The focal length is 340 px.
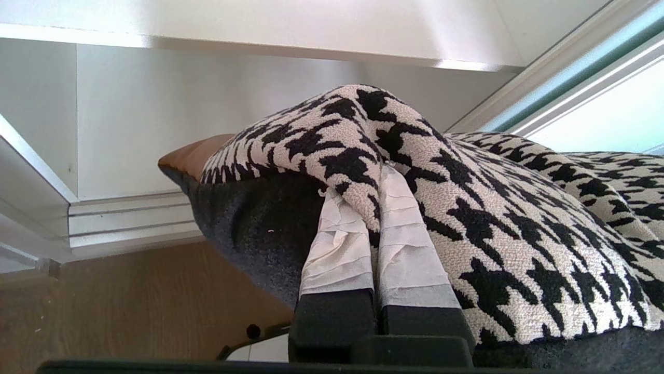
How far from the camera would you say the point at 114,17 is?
0.327 meters

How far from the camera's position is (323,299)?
0.078m

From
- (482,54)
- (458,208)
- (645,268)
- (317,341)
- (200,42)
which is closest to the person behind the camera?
(317,341)

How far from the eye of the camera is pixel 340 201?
10.8 centimetres

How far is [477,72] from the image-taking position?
583mm

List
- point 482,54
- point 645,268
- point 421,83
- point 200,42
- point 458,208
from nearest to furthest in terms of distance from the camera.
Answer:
point 458,208 < point 645,268 < point 200,42 < point 482,54 < point 421,83

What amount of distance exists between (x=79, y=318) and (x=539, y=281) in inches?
31.11

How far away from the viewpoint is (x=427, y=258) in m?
0.089

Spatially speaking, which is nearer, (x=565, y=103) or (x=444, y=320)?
(x=444, y=320)

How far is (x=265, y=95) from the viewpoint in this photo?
0.769 meters

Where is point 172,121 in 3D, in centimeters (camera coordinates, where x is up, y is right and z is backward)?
(14.7, -33.7, -70.9)

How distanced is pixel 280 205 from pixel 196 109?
67.9 centimetres

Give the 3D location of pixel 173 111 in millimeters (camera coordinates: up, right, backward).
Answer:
(168, -337, -713)

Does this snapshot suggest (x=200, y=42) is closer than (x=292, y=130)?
No

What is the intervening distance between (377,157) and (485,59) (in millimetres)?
486

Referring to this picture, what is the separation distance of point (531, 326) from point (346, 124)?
91mm

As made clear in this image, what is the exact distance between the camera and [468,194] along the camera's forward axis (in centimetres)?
11.9

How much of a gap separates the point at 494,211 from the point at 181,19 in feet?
1.228

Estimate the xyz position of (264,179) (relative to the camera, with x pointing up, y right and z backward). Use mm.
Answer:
(5, -29, -143)

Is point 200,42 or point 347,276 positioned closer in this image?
point 347,276

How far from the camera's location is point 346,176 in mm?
110

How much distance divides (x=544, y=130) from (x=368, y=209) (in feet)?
1.827

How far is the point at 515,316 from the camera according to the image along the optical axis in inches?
4.08
